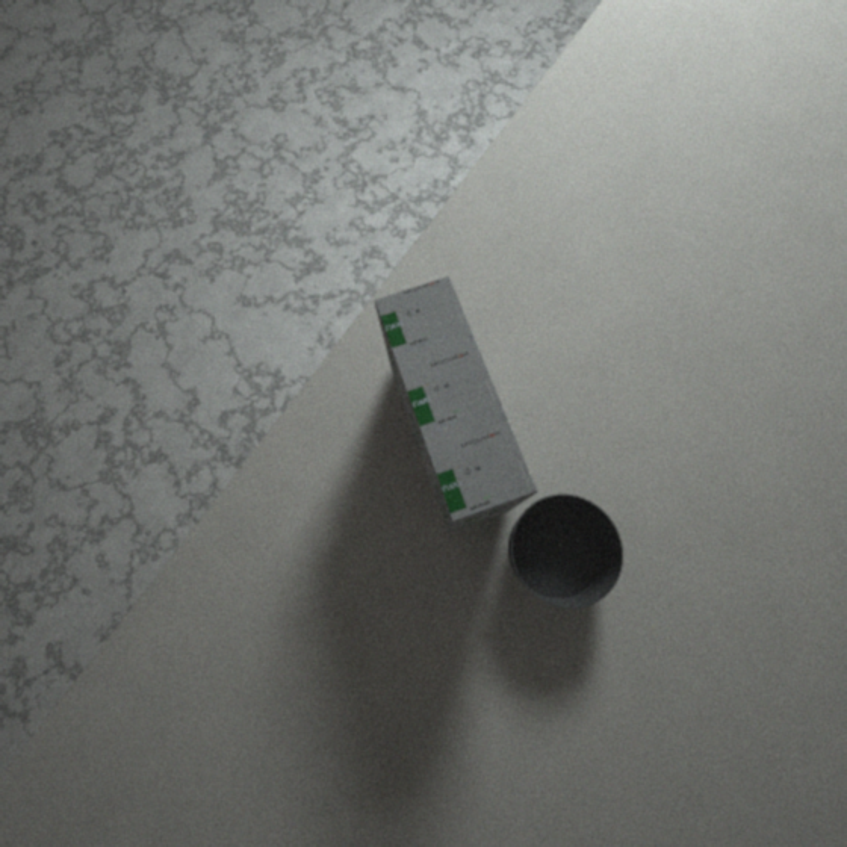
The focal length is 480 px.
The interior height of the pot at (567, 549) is 4.8 centimeters.
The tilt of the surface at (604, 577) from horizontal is 85 degrees.
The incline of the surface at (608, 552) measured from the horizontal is 85 degrees.
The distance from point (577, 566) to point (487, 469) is 20.1 centimeters.
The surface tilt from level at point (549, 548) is 0 degrees.
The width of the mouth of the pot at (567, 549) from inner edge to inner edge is 10.3 centimeters.
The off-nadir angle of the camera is 16 degrees.
